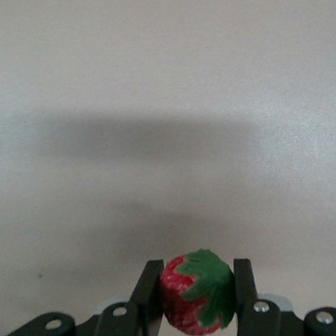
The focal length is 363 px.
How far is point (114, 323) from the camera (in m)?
0.11
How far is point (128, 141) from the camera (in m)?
0.26
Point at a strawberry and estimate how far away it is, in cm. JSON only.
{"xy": [198, 293], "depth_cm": 13.4}
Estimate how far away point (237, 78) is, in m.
0.26
